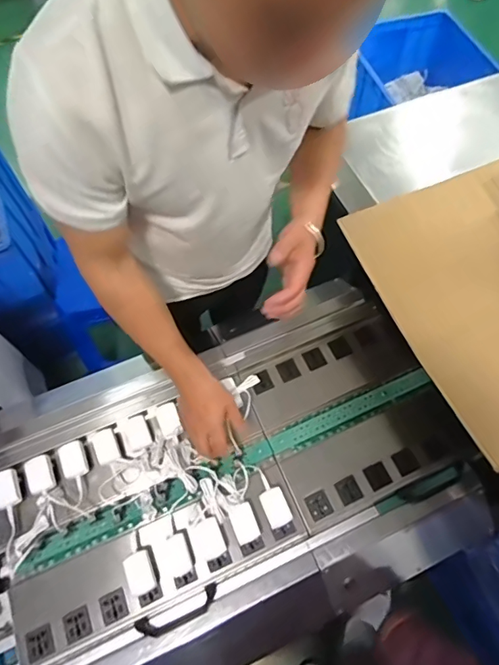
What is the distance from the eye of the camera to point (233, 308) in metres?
1.51

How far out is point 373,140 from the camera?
0.94 m

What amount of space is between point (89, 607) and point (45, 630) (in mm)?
69

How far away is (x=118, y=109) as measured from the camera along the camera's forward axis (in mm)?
450

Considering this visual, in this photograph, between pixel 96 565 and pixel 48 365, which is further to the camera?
pixel 48 365

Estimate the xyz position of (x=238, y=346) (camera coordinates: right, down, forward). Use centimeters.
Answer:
(-2.2, 2.9, 101.0)

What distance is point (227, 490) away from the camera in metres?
0.83

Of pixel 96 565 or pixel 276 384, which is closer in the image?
pixel 96 565

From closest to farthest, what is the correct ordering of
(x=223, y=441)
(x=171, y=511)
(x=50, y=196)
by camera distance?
(x=50, y=196) → (x=223, y=441) → (x=171, y=511)

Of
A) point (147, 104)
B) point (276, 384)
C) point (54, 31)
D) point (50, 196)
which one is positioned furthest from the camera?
point (276, 384)

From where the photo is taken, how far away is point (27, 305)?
1310 mm

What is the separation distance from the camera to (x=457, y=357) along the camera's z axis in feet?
2.60

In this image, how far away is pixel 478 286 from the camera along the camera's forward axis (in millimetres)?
841

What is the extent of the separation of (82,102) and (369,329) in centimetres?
69.7

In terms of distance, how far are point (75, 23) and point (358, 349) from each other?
742mm

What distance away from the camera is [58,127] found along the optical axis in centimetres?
44.0

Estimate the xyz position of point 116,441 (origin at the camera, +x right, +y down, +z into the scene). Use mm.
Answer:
(-245, 201, 884)

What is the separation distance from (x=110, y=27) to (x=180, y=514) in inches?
29.11

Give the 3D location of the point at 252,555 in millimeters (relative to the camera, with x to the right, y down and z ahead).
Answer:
(5, 377, 818)

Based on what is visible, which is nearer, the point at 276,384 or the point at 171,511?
the point at 171,511

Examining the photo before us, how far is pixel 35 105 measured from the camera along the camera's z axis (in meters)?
0.43

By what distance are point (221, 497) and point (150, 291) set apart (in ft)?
1.24

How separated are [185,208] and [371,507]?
2.039 ft
